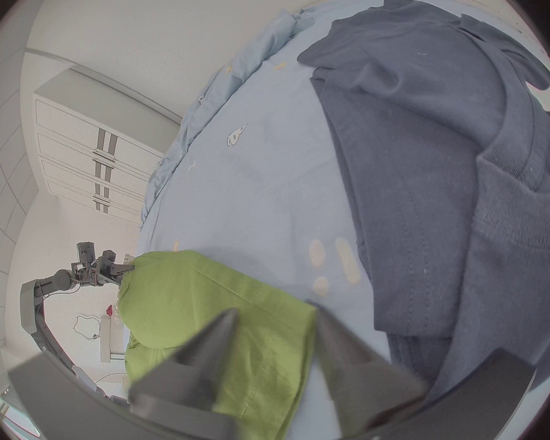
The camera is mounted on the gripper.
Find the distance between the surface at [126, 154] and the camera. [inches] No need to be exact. approximately 41in
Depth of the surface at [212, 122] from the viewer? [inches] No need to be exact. approximately 18in
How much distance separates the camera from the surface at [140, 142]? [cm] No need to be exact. approximately 101cm
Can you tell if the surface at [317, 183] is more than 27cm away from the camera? no
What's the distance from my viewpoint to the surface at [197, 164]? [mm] approximately 372mm
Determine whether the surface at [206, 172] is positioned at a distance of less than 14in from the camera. yes
